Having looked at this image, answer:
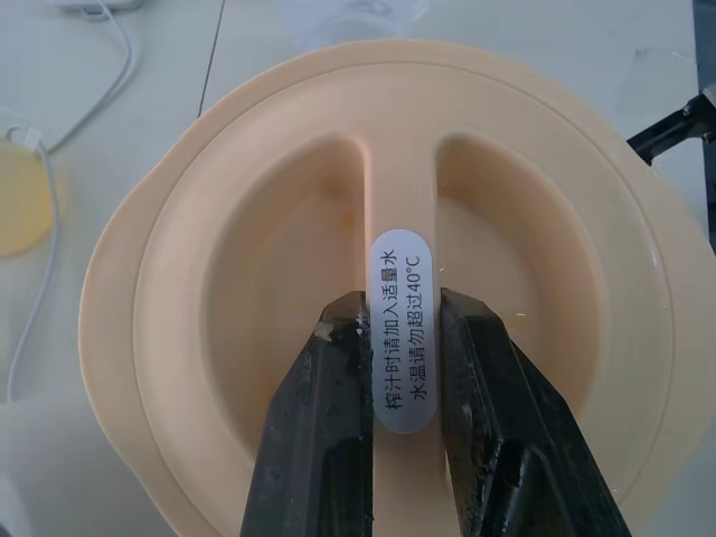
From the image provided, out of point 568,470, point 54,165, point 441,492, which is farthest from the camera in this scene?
point 54,165

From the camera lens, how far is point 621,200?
102 millimetres

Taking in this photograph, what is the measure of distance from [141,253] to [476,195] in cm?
8.4

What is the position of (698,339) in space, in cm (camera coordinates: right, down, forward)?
(7.5, 1.6, 9.6)

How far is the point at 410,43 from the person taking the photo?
11.2cm

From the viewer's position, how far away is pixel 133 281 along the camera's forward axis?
0.100m

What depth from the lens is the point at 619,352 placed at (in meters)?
0.097

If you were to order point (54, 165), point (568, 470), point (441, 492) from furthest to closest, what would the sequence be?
point (54, 165), point (441, 492), point (568, 470)

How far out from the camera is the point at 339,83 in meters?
0.109

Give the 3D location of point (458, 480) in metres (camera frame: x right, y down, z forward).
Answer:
(0.017, 0.036, 0.074)

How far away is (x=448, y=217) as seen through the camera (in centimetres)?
12.2

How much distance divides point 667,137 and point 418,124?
7.06 inches

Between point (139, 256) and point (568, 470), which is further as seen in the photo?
point (139, 256)

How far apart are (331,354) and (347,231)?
5.1 centimetres

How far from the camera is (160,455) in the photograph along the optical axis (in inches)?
3.66

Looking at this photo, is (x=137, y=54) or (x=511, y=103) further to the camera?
(x=137, y=54)

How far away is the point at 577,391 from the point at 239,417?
0.075 metres

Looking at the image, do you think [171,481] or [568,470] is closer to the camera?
[568,470]

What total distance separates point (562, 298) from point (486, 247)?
0.076ft

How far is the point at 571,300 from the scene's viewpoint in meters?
0.106

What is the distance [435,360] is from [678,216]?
0.222ft

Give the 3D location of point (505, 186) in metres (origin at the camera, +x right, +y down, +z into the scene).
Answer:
(0.037, -0.021, 0.109)

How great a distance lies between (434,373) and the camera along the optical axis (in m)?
0.086
